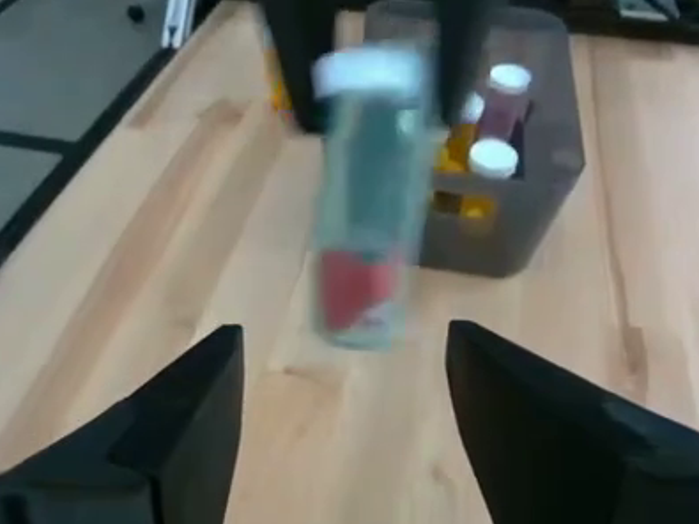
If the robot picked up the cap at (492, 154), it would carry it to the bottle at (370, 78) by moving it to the left in the frame.
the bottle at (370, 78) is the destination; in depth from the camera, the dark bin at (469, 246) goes closer
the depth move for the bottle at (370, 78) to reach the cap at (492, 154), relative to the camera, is farther
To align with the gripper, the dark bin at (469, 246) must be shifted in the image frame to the left.
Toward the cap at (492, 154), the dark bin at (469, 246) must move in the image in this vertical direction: up.
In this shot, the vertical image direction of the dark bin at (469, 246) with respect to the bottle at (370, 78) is down.
